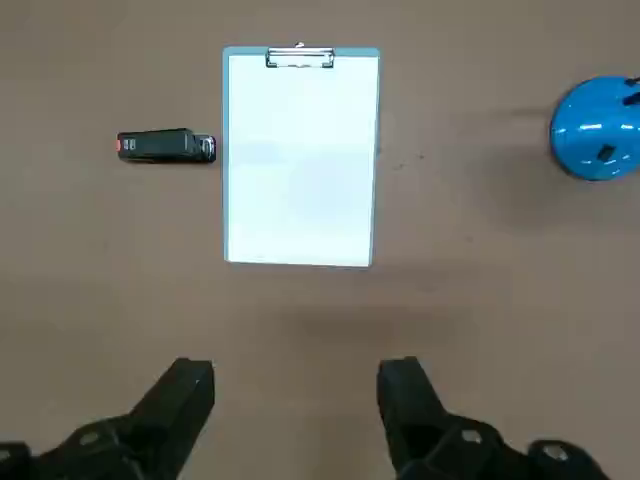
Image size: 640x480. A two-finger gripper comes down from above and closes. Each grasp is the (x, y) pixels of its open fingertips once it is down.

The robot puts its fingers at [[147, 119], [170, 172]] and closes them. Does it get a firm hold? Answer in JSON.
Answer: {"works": true}

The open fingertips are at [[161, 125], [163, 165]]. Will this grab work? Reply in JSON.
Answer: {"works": true}

